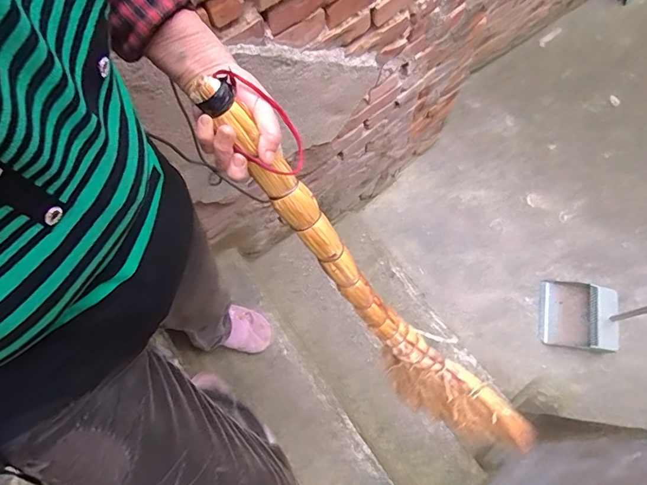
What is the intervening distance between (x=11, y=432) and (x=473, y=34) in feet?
4.78

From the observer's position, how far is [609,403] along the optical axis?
5.243 ft

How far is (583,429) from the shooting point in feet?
3.43

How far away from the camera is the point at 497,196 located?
1867mm

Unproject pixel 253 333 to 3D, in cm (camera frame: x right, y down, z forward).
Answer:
(-18.7, 24.2, 112.3)

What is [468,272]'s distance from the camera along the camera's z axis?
5.757ft

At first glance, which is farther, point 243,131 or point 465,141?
point 465,141

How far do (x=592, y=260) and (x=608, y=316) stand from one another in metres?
0.28

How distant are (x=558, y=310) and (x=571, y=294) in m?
0.08

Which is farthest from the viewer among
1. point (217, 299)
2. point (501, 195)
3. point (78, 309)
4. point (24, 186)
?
point (501, 195)

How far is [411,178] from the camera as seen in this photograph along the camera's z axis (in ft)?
6.17

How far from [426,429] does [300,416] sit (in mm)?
404

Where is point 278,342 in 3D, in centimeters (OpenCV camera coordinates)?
(-12.3, 27.6, 115.9)

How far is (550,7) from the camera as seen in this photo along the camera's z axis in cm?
208.2

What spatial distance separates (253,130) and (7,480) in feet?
2.51

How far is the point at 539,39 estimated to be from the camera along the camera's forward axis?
224.9cm

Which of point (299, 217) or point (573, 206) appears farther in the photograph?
point (573, 206)

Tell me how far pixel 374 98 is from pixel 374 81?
0.292 feet

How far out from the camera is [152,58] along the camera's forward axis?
403mm

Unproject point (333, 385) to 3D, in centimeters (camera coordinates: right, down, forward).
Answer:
(3.2, 44.0, 129.8)

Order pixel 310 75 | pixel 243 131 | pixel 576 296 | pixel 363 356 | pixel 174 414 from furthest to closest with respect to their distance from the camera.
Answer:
pixel 576 296 → pixel 363 356 → pixel 310 75 → pixel 174 414 → pixel 243 131

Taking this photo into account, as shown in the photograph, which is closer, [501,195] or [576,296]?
[576,296]

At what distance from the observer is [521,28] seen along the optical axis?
201.2 centimetres
